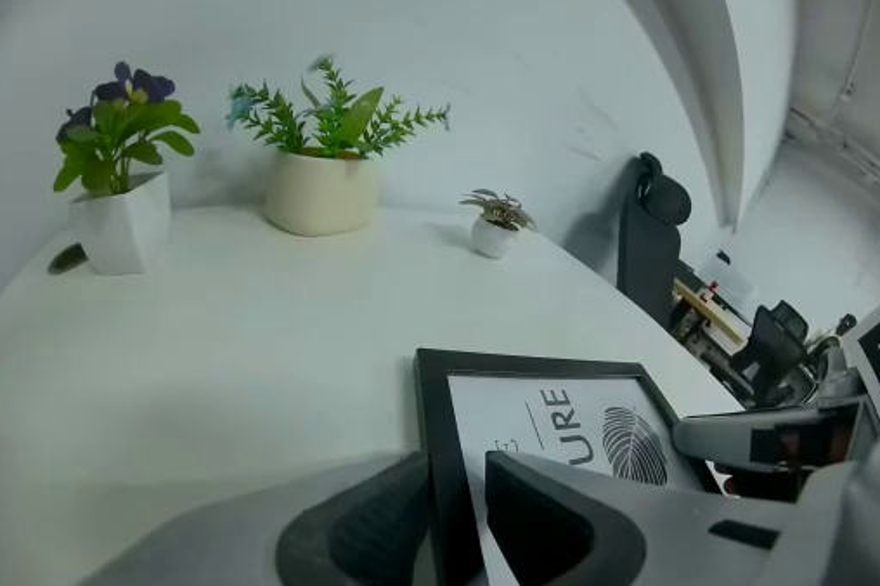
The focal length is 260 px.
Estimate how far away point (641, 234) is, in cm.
61.9
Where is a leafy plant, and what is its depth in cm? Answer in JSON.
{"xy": [354, 125], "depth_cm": 22.8}
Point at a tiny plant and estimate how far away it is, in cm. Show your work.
Pixel: (503, 212)
Endpoints: (470, 194), (534, 226)
Size in pixels = √((534 − 470)² + (226 − 194)²) = 72 px
Physical size ≈ 8.8 cm
Depth = focal length × physical size ÷ size in pixels = 260 × 8.8 ÷ 72 = 31.8 cm
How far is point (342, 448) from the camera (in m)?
0.107
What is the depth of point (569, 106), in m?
0.413
